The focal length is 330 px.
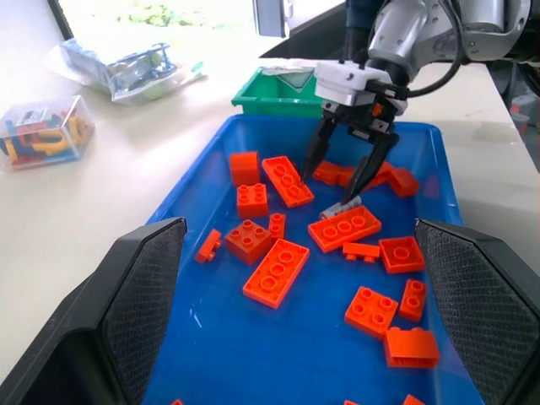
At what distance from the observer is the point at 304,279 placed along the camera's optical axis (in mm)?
272

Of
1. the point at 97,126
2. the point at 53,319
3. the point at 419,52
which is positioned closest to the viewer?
the point at 53,319

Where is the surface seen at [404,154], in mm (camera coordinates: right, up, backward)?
(146, 55, -355)

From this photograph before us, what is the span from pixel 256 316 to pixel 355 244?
0.10 metres

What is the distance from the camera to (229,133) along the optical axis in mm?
377

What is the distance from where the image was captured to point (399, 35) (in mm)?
278

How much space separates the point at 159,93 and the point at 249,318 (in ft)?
1.70

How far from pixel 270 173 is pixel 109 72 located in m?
0.41

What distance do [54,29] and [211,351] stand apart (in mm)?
908

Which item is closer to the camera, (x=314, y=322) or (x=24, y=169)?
(x=314, y=322)

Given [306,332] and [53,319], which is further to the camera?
[306,332]

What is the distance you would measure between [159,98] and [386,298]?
1.870 feet

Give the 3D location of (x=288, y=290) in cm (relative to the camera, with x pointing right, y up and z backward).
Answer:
(1.5, -6.8, -26.5)

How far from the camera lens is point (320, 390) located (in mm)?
210

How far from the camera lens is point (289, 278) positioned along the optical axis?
0.26 meters

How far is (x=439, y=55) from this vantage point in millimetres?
288

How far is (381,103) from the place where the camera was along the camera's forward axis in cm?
28.5

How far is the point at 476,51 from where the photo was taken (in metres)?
0.28

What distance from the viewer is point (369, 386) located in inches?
8.19

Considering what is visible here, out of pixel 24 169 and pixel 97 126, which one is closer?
pixel 24 169

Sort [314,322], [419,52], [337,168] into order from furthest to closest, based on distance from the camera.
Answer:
[337,168]
[419,52]
[314,322]

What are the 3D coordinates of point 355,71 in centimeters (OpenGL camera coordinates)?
(6.6, 10.3, -25.0)

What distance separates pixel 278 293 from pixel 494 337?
0.653 ft
